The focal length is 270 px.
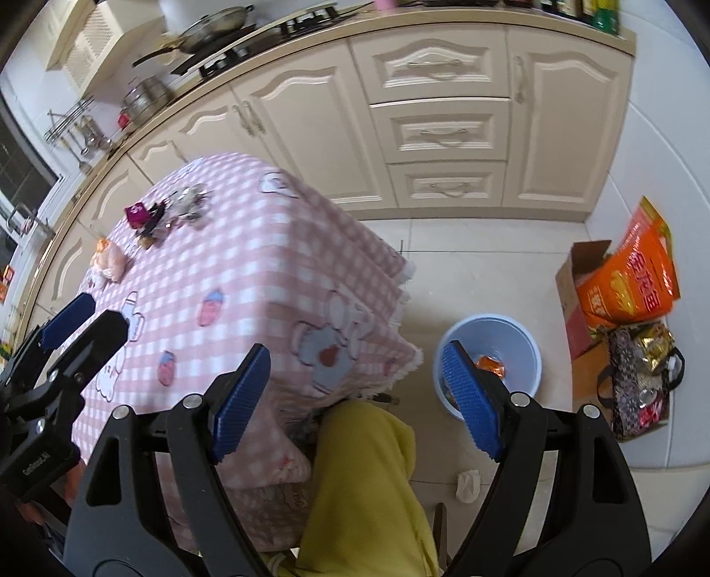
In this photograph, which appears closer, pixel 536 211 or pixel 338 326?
pixel 338 326

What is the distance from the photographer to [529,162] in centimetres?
70.4

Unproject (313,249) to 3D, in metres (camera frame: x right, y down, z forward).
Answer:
(-0.040, -0.022, 0.248)

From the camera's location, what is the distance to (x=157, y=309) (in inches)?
8.40

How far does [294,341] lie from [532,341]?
1.734 feet

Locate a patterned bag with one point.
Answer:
(639, 377)

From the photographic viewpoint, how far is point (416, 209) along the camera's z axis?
3.389 feet

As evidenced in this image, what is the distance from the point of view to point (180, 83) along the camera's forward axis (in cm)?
107.9

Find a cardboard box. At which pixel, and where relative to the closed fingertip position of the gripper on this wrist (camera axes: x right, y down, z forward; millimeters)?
(581, 283), offset (705, -4, 517)

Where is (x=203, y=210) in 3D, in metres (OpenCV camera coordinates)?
(-0.176, -0.072, 0.275)

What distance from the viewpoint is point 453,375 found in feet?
0.336

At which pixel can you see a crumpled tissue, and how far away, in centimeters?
(468,484), 52.9 centimeters

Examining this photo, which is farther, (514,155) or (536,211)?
(536,211)

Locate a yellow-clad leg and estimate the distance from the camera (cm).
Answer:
(363, 488), 26.4 cm

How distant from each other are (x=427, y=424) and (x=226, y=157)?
0.804m

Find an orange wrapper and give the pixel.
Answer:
(491, 366)

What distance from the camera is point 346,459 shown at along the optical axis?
294 millimetres

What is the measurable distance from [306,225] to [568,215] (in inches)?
42.68

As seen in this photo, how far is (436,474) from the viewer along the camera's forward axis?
0.600 meters

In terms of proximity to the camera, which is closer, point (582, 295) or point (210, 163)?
point (210, 163)

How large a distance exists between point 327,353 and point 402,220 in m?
0.952

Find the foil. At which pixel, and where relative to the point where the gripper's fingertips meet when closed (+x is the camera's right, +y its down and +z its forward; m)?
[188,202], offset (-0.208, -0.123, 0.154)

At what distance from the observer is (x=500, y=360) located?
67.7cm
